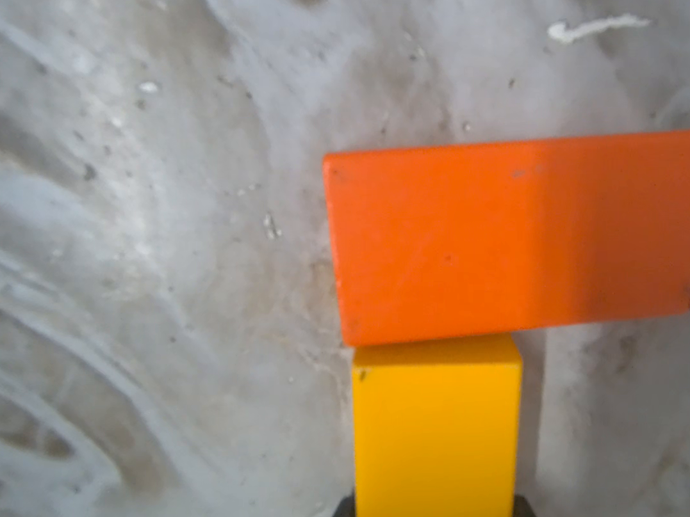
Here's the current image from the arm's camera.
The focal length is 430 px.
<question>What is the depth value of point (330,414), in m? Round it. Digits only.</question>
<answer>0.09</answer>
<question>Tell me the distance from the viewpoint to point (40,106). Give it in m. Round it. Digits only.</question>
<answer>0.08</answer>
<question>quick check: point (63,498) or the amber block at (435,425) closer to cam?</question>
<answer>amber block at (435,425)</answer>
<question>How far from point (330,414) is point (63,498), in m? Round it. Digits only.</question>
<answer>0.06</answer>
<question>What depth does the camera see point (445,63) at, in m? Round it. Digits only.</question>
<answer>0.07</answer>
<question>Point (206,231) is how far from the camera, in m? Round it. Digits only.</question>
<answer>0.08</answer>
